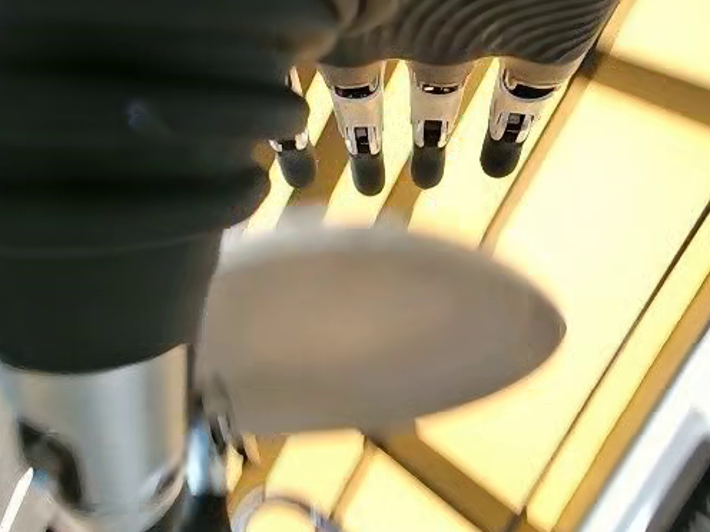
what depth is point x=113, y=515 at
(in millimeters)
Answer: 87 millimeters
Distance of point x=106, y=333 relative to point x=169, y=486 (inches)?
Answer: 1.7 inches
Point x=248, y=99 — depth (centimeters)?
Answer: 5.8 centimeters
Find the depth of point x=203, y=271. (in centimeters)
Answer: 7.2 centimeters
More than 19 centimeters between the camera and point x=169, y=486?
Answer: no
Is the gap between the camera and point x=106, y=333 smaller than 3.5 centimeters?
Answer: no
